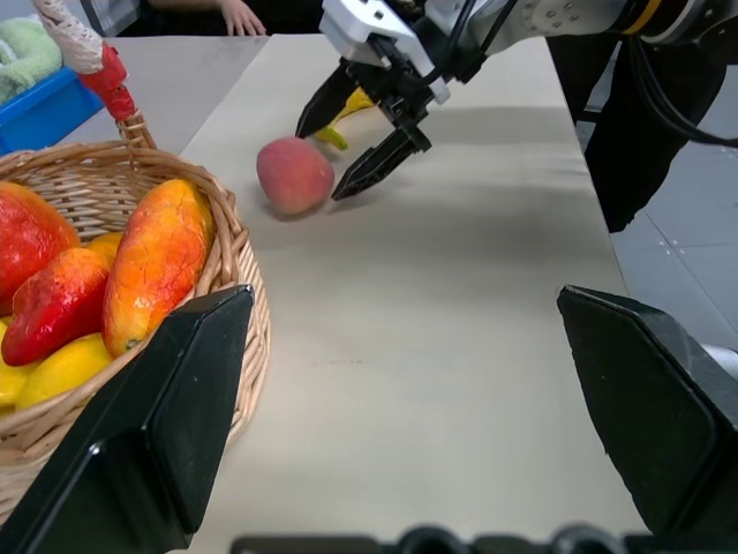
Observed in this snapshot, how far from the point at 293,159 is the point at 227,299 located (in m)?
0.272

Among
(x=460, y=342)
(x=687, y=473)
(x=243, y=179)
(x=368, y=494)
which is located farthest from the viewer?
(x=243, y=179)

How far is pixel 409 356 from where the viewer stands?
27.6cm

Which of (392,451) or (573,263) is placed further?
(573,263)

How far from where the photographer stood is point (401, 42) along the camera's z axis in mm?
274

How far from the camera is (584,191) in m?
0.371

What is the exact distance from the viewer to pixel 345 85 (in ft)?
1.174

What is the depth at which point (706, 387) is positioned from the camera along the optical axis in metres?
0.062

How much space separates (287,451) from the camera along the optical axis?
0.240 meters

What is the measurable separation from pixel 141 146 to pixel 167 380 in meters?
0.243

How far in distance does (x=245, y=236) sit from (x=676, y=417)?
0.654 feet

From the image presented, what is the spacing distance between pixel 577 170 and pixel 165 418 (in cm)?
40.7

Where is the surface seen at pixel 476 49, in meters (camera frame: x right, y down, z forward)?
(0.074, -0.156, 0.305)

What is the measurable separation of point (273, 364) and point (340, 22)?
20.7 cm

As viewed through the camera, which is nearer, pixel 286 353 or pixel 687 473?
pixel 687 473

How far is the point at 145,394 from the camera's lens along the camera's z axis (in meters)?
0.063

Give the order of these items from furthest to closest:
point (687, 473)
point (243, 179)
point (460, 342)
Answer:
point (243, 179)
point (460, 342)
point (687, 473)

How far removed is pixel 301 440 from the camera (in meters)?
0.244

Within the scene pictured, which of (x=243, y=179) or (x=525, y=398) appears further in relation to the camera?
(x=243, y=179)

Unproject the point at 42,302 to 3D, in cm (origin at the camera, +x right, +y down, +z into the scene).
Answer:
(-15.1, 1.1, 20.8)

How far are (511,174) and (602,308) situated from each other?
1.095 feet

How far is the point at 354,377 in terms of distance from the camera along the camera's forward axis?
10.56 inches

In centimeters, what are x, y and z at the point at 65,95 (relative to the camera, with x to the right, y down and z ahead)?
(-32.8, -20.0, 48.4)
